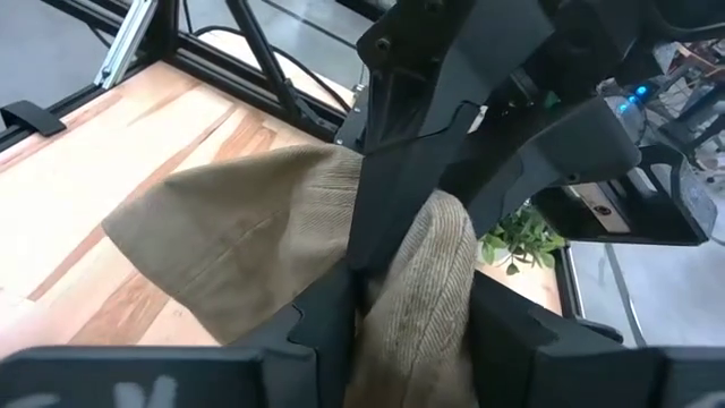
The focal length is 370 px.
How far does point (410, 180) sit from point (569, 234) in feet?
0.324

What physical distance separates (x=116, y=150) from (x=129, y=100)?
0.321 feet

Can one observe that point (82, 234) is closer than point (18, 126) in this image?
Yes

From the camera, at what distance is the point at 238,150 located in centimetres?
51.3

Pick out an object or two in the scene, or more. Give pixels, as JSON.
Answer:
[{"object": "hat", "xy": [227, 245]}]

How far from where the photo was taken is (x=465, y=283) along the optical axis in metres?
0.084

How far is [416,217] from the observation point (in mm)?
92

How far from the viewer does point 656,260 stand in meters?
2.588

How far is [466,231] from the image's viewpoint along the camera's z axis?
0.084 m

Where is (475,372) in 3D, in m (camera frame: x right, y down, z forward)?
(0.025, 0.037, 0.082)

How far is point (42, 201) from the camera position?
0.365 metres

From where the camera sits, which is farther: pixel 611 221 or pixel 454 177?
pixel 611 221

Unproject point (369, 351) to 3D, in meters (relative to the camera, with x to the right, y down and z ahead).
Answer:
(0.001, 0.033, 0.082)

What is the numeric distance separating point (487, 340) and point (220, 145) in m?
0.497

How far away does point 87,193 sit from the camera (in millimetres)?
388

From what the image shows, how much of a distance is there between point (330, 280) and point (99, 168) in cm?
44.1

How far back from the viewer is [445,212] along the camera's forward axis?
8.5cm

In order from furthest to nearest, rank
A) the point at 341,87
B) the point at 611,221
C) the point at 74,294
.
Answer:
the point at 341,87 > the point at 74,294 > the point at 611,221
